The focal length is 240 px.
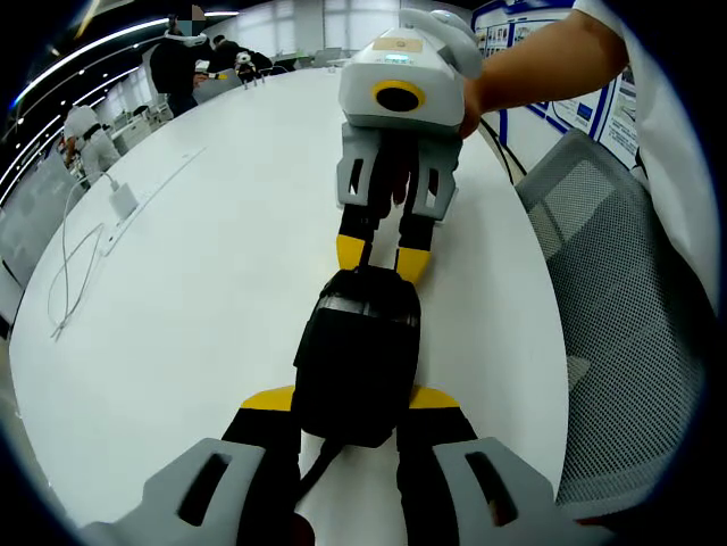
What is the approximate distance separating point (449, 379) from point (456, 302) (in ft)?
0.212

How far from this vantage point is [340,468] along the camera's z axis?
4.43 inches

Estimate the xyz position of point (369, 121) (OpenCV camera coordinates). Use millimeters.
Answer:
(8, -101, 134)

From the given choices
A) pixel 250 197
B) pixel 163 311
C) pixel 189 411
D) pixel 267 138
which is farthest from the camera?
pixel 267 138

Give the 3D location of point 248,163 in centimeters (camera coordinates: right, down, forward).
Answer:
(-16.7, -17.3, 31.3)

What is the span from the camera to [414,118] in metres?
0.115

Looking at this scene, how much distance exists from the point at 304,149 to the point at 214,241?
20.8 cm

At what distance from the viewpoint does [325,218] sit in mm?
235

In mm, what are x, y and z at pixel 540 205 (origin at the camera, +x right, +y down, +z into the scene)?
(273, -106, 270)

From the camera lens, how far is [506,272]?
0.204 metres

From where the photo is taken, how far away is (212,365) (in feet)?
0.484

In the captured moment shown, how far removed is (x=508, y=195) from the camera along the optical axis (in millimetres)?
284

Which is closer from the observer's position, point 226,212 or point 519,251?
point 519,251

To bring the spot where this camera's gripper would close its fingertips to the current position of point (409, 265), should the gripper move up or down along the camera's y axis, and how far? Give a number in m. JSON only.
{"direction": "up", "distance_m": 0.066}

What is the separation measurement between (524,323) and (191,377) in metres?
0.279

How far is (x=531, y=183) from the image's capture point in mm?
271

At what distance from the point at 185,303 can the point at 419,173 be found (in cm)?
21.9

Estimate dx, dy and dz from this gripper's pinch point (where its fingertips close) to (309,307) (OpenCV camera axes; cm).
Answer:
(-3.9, -3.5, 6.3)

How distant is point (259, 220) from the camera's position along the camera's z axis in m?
0.235

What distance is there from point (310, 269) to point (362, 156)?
100mm

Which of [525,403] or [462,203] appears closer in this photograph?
[525,403]

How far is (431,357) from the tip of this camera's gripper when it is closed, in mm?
66

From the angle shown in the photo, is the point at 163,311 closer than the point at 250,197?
Yes

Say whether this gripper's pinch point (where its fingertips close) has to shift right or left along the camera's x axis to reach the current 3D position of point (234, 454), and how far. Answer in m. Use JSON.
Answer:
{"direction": "left", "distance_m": 0.040}

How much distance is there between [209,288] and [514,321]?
26.9cm

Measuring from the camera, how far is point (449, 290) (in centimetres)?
19.1

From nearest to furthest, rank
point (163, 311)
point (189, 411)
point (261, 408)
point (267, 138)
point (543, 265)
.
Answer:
point (261, 408) < point (189, 411) < point (163, 311) < point (543, 265) < point (267, 138)
